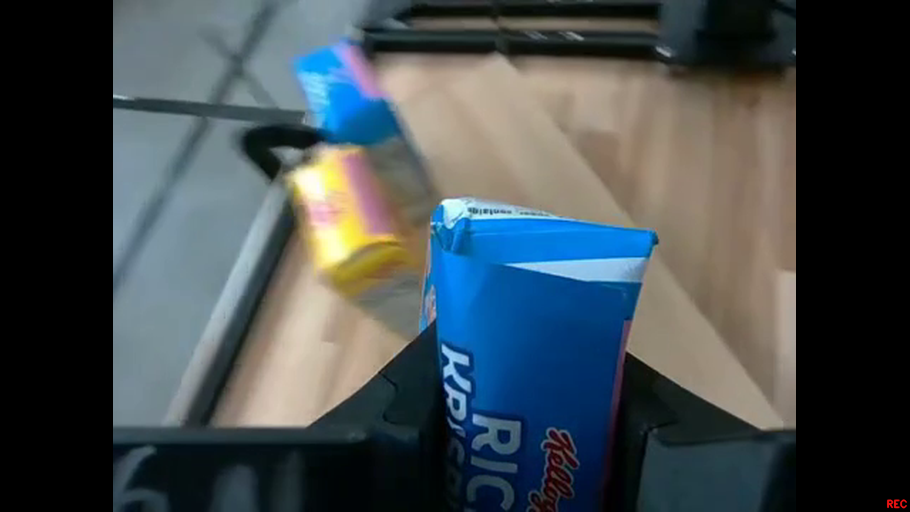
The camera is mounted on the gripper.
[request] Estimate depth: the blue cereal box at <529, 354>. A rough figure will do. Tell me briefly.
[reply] 6 cm or so.
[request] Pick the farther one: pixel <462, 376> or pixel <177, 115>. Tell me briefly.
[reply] Pixel <177, 115> lies farther out.
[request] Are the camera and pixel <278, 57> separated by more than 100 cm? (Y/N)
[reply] Y
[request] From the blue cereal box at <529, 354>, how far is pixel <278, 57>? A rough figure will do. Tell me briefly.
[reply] Looks like 200 cm.
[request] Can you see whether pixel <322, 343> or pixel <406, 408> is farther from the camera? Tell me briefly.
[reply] Pixel <322, 343>, I'd say.
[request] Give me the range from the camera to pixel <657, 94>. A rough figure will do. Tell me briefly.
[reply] I'd estimate 40 cm.
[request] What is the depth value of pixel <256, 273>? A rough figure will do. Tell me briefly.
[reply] 41 cm.
